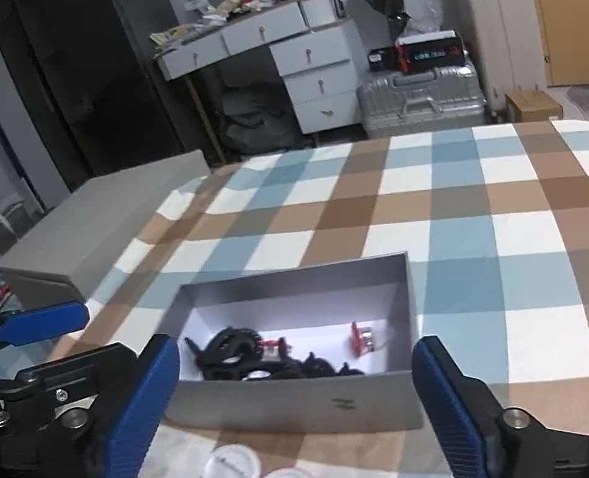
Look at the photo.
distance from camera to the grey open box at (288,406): 20.3 centimeters
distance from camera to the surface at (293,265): 38.0 centimeters
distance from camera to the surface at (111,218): 55.5 centimeters
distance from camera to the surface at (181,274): 43.7 centimeters
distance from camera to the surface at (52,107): 214.8 centimeters
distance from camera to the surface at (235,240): 46.2 centimeters
